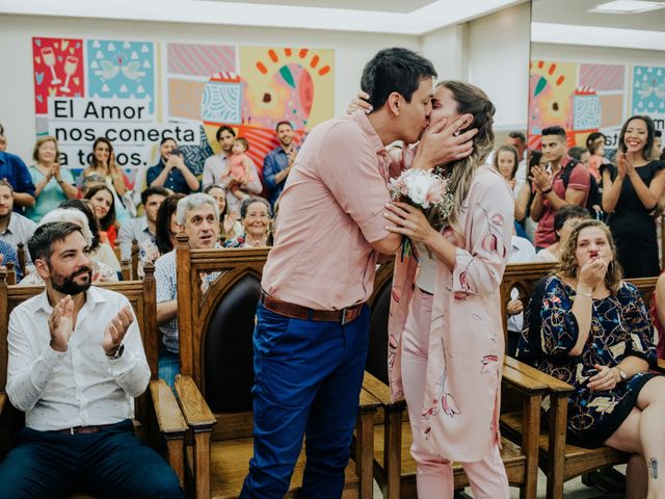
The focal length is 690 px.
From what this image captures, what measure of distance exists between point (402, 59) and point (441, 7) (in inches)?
234

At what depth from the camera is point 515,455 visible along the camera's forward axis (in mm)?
2301

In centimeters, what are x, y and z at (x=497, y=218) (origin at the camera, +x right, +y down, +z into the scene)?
(43, -8, 181)

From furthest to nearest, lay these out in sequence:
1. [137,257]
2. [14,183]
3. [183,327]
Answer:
[14,183] → [137,257] → [183,327]

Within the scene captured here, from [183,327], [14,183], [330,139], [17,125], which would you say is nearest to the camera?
[330,139]

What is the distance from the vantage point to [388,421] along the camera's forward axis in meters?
2.18

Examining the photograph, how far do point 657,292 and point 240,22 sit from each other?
18.1 ft

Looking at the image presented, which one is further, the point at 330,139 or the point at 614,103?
the point at 614,103

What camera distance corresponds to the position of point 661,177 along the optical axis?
179 inches

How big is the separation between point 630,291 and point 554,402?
636mm

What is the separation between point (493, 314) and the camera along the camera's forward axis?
1904 millimetres

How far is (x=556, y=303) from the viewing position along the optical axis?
248 cm

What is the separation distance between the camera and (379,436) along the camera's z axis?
2506mm

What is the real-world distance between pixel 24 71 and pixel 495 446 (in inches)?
248

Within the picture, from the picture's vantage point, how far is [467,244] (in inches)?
73.9

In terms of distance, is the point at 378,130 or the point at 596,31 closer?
the point at 378,130

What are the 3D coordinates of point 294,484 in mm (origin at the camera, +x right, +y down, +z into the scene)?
(-114, 704, 2070)

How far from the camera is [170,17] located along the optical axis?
6.93m

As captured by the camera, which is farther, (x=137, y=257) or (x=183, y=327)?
(x=137, y=257)

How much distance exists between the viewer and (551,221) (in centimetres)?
505

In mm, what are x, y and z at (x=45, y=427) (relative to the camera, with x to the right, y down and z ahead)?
(-868, 538, 2090)

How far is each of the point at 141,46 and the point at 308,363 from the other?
5.97m

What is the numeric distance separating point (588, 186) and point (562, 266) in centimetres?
309
